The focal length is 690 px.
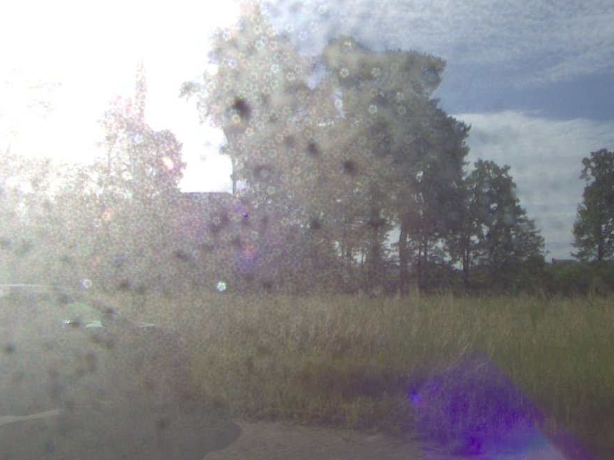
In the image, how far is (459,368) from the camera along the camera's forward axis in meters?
8.42

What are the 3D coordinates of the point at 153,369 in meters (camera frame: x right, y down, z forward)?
(-1.89, 1.66, 8.44)

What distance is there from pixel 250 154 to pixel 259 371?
4533 cm

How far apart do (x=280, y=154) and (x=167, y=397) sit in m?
40.1

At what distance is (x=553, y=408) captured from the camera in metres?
6.97

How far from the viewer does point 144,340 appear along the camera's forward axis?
8419 mm

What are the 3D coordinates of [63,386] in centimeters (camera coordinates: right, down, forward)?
(-259, 161, 731)

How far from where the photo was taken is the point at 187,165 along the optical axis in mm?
72694

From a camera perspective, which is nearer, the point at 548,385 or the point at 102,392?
the point at 548,385

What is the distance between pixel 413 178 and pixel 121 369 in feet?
177

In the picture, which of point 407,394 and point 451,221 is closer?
point 407,394

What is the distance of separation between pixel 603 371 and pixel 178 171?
64.5 m

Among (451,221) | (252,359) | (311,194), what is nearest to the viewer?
(252,359)

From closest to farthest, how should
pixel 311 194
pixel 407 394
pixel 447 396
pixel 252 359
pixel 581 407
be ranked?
pixel 581 407 → pixel 447 396 → pixel 407 394 → pixel 252 359 → pixel 311 194

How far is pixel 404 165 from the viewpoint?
52416 mm

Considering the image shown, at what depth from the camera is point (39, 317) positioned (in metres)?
7.37

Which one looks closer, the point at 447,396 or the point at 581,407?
the point at 581,407

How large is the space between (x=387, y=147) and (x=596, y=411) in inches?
1992

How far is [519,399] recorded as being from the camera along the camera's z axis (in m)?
7.15

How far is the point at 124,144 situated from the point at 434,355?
72269mm

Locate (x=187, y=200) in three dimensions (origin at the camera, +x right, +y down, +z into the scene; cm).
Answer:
(-1188, -278, 6908)

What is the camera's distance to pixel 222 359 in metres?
9.92

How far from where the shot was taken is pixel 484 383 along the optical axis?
7606 millimetres
